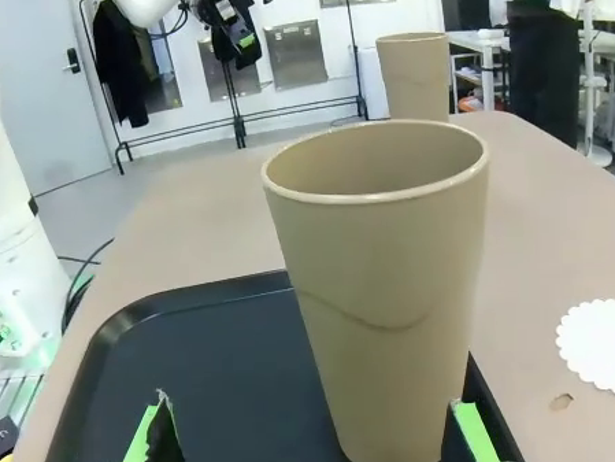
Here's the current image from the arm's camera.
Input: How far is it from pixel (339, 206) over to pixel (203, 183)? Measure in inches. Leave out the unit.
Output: 21.3
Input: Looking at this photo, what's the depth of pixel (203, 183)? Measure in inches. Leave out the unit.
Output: 26.2
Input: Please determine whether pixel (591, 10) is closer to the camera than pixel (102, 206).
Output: yes
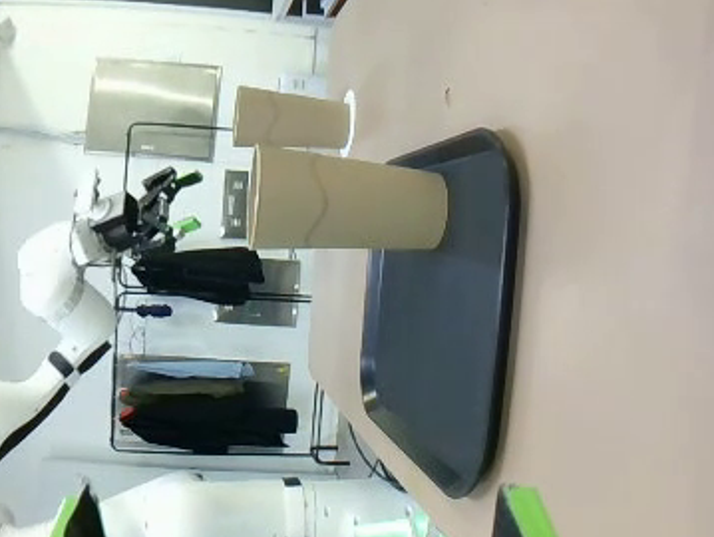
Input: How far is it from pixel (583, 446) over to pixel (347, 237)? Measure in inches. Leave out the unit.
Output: 10.8
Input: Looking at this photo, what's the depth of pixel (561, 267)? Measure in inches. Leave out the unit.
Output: 16.0
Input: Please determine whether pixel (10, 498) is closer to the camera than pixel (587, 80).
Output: no
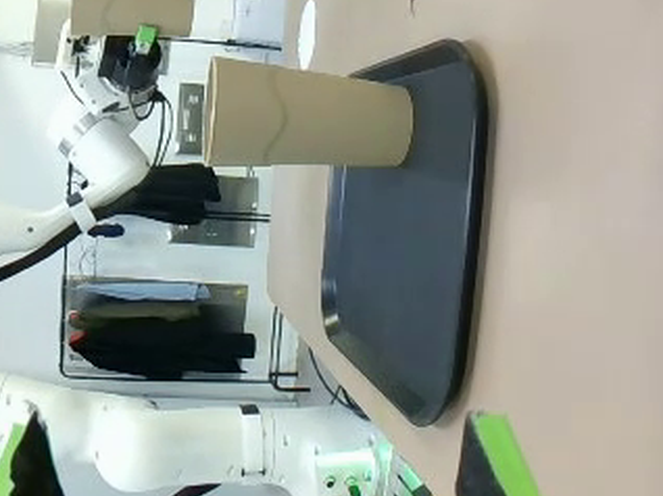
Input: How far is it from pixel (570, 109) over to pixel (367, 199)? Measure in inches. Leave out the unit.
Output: 12.8
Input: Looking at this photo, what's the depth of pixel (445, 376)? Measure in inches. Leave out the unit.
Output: 18.9
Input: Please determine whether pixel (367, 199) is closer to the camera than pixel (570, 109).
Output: no
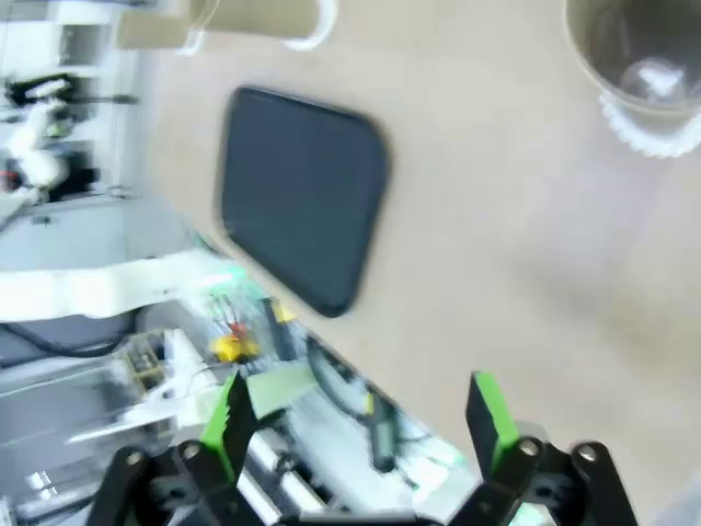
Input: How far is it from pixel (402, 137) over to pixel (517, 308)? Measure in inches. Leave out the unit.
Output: 8.2
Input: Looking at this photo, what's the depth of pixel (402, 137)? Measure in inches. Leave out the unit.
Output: 15.6
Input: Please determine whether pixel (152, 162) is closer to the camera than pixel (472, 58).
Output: no
